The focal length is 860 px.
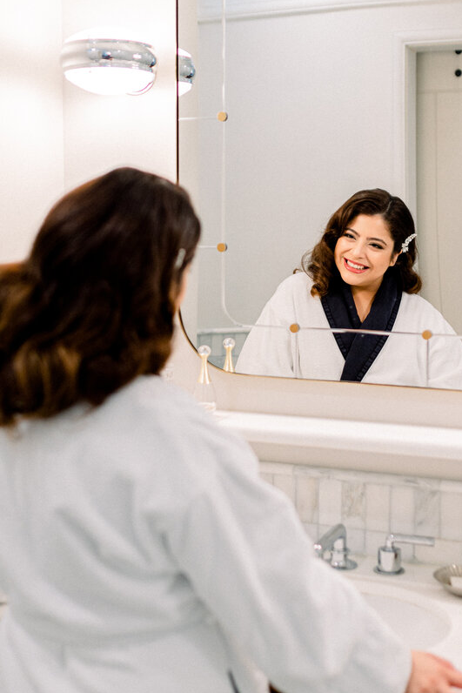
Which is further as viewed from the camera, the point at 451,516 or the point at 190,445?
the point at 451,516

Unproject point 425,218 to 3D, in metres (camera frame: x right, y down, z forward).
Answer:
(0.34, -0.23, 1.51)

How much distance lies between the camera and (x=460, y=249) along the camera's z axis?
1.51 meters

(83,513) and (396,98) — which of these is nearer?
(83,513)

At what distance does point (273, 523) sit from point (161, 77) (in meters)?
1.18

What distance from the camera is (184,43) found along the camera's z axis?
174cm

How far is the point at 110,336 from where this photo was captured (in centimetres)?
91

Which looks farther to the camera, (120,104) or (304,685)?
(120,104)

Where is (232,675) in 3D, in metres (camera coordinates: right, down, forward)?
(0.00, 0.39, 1.03)

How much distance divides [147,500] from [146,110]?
115cm

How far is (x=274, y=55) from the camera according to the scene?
164 cm

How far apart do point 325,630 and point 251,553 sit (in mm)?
123

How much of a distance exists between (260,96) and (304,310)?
0.42 meters

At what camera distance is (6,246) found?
1.81m

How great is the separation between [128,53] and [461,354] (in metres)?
0.87

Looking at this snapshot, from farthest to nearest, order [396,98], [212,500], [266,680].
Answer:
[396,98], [266,680], [212,500]

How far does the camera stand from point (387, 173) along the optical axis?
60.9 inches

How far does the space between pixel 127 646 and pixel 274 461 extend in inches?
31.2

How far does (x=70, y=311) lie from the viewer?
2.95 feet

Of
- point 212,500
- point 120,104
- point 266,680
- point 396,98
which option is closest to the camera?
point 212,500

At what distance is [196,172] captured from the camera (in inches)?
69.2

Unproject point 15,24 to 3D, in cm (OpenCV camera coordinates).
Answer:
(-45, -67, 178)

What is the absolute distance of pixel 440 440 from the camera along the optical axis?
1.50 metres
